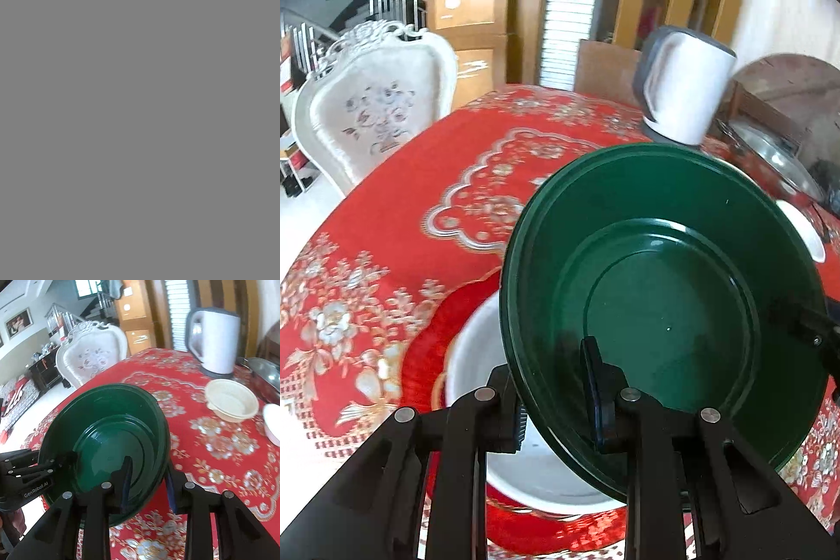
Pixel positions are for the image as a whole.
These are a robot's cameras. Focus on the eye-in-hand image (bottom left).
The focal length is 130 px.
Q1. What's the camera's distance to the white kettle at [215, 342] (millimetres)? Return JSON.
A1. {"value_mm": 315}

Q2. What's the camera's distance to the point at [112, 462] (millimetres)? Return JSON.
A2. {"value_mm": 173}

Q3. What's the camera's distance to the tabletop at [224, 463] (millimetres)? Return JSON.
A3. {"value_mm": 204}

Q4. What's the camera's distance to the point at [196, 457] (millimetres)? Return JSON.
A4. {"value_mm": 227}

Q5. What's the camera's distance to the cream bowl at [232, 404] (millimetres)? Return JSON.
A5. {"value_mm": 293}

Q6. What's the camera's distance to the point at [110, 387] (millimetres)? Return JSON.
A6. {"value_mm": 179}

